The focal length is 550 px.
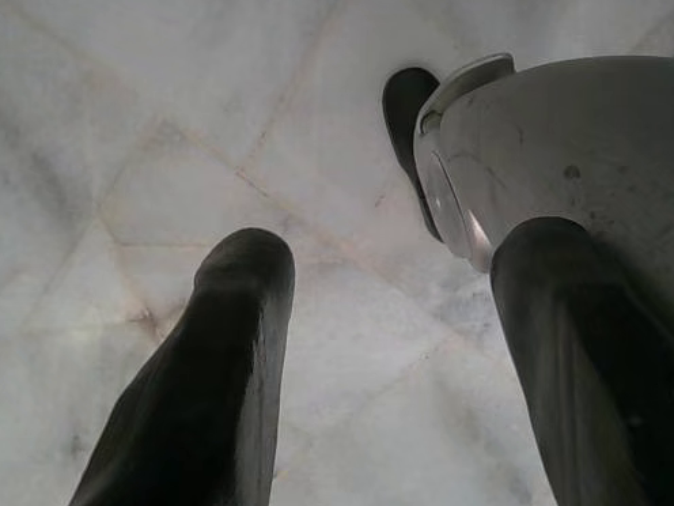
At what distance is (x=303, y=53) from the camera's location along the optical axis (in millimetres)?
551

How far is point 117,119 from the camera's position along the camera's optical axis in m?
0.581

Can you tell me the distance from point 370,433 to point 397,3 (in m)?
0.490

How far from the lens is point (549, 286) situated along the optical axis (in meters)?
0.077

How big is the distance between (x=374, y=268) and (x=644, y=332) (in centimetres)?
54.7

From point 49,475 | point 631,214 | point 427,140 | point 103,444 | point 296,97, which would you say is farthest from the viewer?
point 49,475

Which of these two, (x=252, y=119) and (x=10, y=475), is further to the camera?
(x=10, y=475)

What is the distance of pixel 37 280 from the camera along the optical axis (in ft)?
2.110

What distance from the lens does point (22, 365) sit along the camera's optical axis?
679mm

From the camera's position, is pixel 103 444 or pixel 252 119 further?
pixel 252 119

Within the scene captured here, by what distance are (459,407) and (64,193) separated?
518 mm

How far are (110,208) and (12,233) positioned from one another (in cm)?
12.3

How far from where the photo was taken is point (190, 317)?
74 millimetres

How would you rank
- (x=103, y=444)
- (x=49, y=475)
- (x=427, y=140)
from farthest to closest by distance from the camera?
1. (x=49, y=475)
2. (x=427, y=140)
3. (x=103, y=444)

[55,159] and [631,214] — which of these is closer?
[631,214]

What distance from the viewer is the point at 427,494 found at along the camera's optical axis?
0.693 m

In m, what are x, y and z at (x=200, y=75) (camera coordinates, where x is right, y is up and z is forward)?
(-0.142, 0.186, 0.564)

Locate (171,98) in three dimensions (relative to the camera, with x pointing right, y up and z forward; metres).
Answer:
(-0.174, 0.163, 0.572)

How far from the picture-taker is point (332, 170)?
0.583 meters

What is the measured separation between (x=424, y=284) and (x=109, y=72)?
0.409m

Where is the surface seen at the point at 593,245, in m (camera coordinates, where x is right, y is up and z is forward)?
(0.039, 0.001, 0.082)

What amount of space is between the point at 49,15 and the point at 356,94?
0.326m

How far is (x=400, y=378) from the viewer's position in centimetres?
64.8
